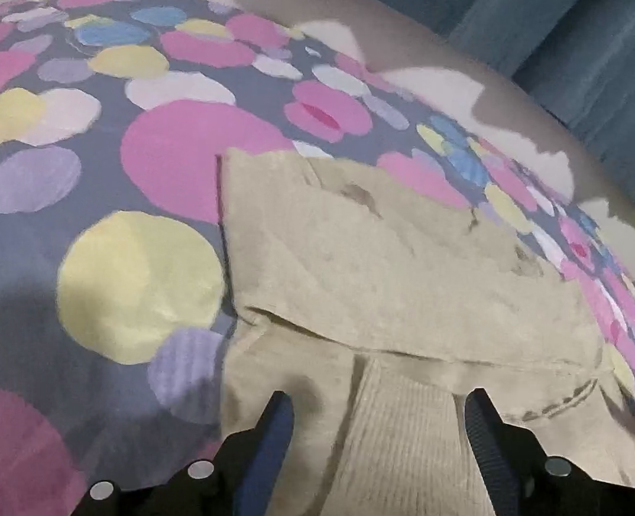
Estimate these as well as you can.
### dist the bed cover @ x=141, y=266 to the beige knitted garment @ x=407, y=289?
~18 centimetres

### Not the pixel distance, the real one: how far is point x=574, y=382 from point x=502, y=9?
~64 centimetres

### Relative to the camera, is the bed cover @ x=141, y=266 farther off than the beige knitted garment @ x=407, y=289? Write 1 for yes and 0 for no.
0

